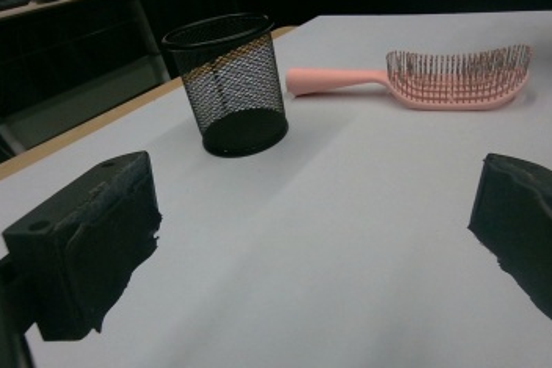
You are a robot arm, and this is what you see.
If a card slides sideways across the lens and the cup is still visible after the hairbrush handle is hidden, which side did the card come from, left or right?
right
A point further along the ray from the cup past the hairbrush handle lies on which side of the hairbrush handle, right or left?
right
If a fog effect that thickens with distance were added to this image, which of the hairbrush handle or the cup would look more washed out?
the hairbrush handle
